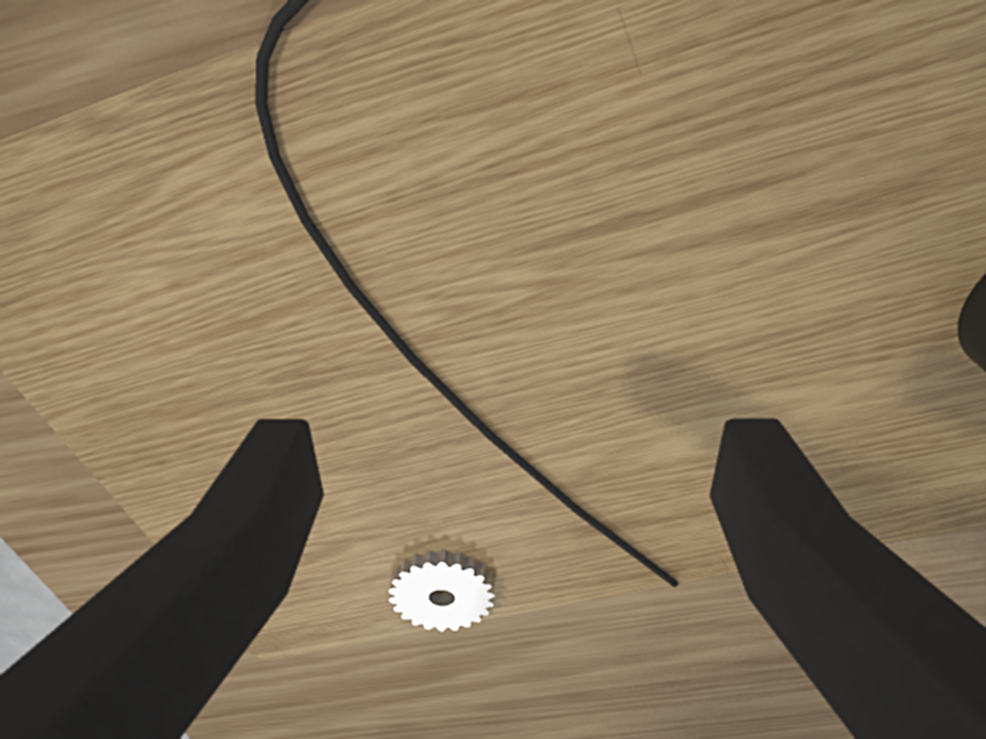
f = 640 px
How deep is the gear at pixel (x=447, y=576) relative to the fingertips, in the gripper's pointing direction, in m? 0.09m.
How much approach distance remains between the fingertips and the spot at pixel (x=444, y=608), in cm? 9cm.
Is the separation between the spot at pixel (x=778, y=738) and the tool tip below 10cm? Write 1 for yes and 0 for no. 0
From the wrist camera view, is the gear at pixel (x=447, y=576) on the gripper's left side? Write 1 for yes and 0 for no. 1
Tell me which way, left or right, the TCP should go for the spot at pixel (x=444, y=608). Left.
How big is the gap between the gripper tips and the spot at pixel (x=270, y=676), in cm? 27cm.
